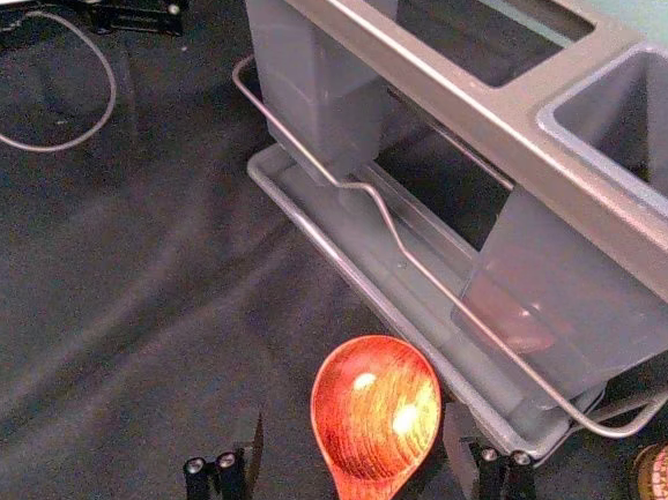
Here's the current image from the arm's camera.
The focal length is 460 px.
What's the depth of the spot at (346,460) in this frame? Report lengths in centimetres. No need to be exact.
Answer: That's 20 centimetres.
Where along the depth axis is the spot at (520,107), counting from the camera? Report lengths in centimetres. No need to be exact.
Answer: Roughly 12 centimetres from the viewpoint.
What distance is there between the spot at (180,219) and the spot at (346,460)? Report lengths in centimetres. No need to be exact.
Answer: They're about 18 centimetres apart.
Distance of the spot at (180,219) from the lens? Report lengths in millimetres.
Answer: I'd say 288 millimetres.
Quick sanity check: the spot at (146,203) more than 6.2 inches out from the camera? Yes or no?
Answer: Yes
